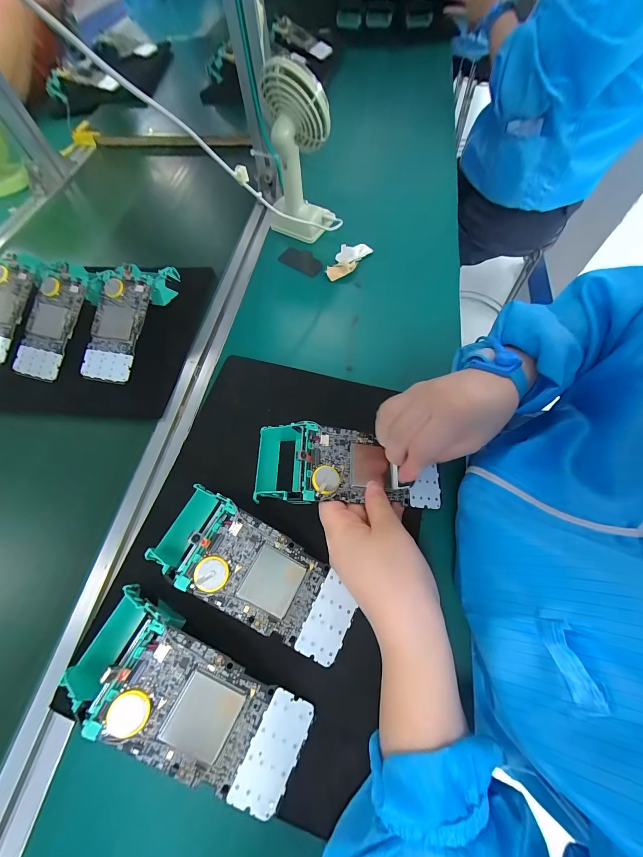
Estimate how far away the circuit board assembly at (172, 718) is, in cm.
22.2
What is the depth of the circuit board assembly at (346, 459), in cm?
28.4
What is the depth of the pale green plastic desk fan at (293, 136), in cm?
41.4
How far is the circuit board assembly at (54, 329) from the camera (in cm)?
38.9
